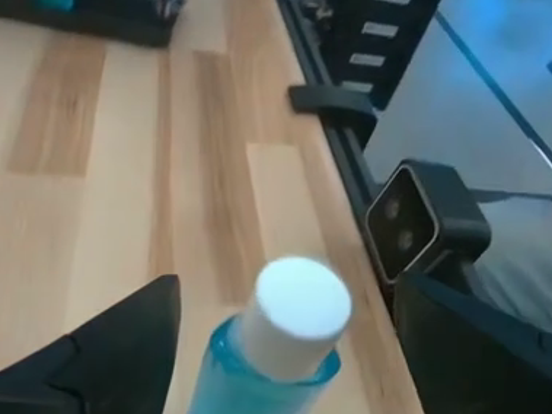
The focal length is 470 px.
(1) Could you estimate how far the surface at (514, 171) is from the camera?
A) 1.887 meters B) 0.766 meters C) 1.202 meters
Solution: A
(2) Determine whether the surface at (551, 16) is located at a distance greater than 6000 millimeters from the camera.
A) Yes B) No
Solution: B
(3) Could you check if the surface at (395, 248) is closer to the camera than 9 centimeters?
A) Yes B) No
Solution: B
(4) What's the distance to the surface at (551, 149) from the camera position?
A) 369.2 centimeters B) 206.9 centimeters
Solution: B
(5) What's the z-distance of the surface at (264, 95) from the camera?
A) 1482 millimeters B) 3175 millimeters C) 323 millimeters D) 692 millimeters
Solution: C
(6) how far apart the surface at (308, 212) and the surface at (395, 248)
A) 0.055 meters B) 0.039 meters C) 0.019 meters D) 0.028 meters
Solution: A
